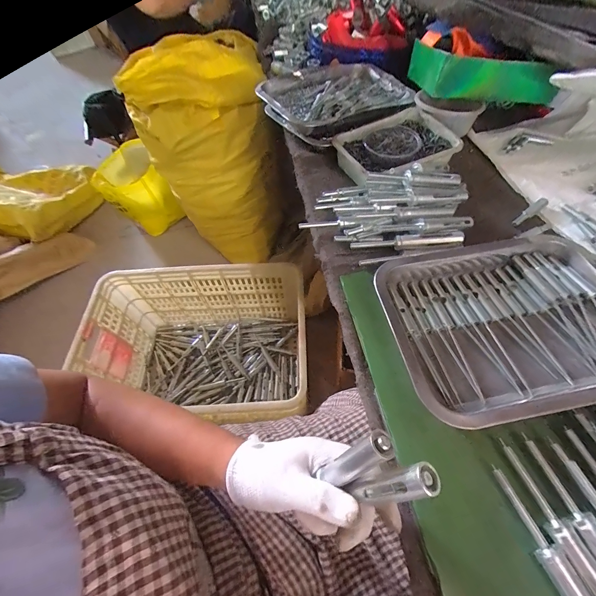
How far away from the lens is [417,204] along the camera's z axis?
392 mm

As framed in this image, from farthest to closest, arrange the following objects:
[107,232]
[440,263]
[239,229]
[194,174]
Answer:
[107,232], [239,229], [194,174], [440,263]

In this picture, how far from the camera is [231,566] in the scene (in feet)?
0.976

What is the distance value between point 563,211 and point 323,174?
0.357m

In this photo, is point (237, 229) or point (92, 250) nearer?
point (237, 229)

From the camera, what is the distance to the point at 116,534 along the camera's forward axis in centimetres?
17.0

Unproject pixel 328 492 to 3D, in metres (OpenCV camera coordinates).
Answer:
(0.022, 0.138, 0.209)

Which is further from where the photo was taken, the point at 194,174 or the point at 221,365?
the point at 221,365

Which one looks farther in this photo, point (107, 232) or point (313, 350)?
point (107, 232)

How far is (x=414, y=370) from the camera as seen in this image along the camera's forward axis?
0.273m

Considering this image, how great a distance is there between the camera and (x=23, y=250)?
108.8cm

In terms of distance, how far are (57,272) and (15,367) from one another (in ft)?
3.958

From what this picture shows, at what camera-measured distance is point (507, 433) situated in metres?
0.281

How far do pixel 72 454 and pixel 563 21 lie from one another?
810 millimetres

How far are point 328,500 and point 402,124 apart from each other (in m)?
0.543

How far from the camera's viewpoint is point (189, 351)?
95.7 centimetres

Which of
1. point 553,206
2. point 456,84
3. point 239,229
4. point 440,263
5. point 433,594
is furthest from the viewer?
point 239,229

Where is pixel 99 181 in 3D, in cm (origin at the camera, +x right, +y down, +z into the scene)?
(-76.2, -44.7, 113.7)

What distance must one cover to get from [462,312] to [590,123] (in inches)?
18.54

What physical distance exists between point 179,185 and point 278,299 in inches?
17.46

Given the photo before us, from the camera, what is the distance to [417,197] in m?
0.388

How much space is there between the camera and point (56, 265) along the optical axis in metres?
1.175

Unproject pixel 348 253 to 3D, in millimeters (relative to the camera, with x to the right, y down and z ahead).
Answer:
(68, -60, 396)
